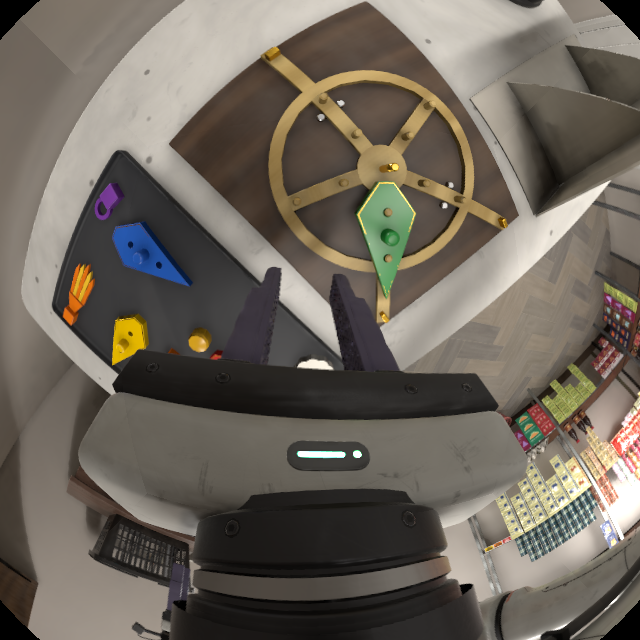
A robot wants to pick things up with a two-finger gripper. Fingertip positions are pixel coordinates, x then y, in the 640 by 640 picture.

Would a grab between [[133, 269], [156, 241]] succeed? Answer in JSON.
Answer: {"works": true}

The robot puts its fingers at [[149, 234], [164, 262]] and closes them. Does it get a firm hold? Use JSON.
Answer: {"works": false, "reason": "misses"}

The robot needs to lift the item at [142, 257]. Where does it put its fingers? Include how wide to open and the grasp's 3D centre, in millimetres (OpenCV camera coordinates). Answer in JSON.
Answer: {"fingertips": [[137, 241], [150, 269]], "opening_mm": 38, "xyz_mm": [-206, -76, 244]}

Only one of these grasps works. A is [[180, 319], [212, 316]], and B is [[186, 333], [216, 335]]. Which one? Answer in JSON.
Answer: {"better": "B", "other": "misses"}

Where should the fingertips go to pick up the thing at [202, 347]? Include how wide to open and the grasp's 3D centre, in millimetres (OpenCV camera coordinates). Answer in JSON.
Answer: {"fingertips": [[185, 327], [217, 346]], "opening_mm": 51, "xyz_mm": [-158, 23, 316]}

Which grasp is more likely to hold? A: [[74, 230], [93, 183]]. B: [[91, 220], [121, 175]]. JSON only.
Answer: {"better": "B", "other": "misses"}

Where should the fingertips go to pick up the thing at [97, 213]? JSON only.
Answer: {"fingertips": [[92, 220], [127, 185]]}

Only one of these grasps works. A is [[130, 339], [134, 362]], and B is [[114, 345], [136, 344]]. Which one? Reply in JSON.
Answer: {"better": "B", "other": "slips"}

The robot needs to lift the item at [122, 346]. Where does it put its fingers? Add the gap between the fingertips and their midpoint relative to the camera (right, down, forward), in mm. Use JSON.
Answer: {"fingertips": [[116, 335], [132, 351]], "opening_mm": 36, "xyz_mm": [-289, 35, 300]}

